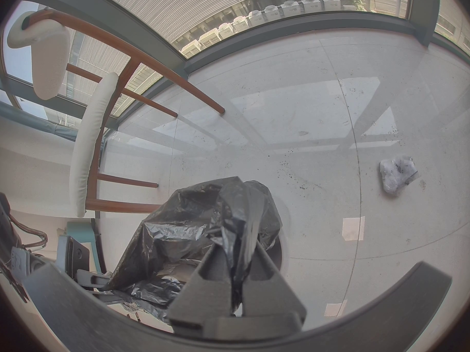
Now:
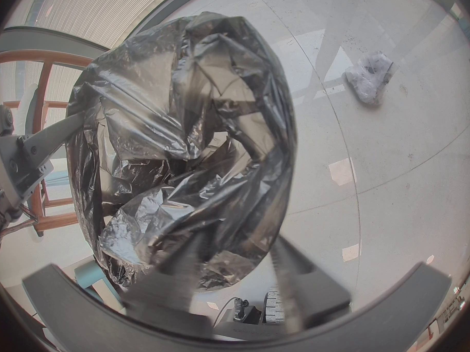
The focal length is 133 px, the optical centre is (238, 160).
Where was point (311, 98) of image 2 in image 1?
[347, 177]
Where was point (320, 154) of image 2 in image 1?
[338, 221]
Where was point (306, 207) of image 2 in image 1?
[313, 257]
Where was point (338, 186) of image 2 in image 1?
[343, 249]
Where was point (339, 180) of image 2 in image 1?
[345, 245]
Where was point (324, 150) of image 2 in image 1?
[342, 220]
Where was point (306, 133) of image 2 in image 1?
[333, 203]
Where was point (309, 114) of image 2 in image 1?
[340, 189]
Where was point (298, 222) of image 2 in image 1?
[303, 267]
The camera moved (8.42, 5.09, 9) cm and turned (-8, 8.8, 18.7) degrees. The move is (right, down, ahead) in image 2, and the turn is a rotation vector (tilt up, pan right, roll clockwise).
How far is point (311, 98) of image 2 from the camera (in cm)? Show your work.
Same point in image 1: (347, 177)
Lens distortion: too large to triangulate
Depth by eye ≈ 27.1 cm
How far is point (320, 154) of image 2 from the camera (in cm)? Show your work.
Same point in image 1: (338, 221)
Lens distortion: too large to triangulate
Depth by eye ≈ 27.4 cm
